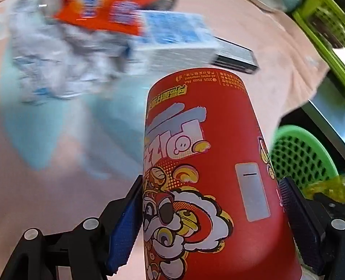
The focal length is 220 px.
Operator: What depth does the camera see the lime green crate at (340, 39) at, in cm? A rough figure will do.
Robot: It's roughly 44 centimetres from the lens.
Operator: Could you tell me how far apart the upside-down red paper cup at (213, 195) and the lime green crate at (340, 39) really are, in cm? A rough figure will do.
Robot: I get 64 centimetres.
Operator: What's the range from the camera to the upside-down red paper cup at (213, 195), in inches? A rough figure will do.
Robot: It's 3 inches away.
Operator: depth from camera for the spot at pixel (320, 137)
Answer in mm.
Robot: Depth: 475 millimetres.
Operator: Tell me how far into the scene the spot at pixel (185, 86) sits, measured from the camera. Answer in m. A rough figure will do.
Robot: About 0.11 metres from the camera.
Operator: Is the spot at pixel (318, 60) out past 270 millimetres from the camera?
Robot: Yes
